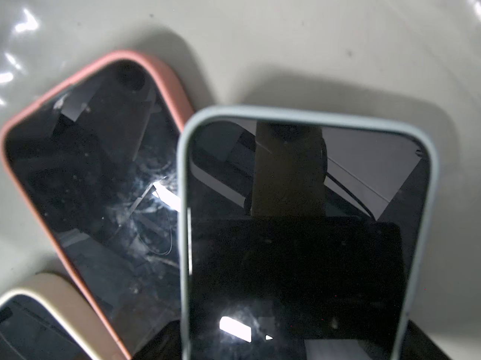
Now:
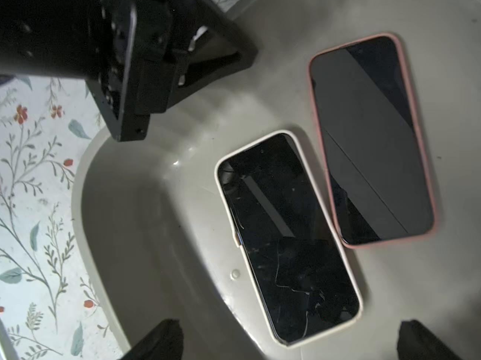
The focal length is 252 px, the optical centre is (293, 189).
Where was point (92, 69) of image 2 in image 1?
moved
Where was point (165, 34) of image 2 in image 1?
moved
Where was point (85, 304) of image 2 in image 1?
out of view
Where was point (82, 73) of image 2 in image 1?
moved
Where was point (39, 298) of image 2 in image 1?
out of view
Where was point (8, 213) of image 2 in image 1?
out of view
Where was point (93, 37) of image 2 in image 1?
moved
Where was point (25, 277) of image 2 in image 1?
out of view
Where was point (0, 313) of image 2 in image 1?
out of view
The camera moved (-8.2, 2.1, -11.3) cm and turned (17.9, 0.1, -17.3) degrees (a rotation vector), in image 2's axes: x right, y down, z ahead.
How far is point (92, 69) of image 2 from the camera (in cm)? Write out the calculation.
Same point in image 1: it moved, so can't triangulate
Depth by eye ≈ 11.7 cm
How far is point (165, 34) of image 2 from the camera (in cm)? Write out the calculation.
Same point in image 1: it moved, so can't triangulate
Depth by eye ≈ 10.6 cm
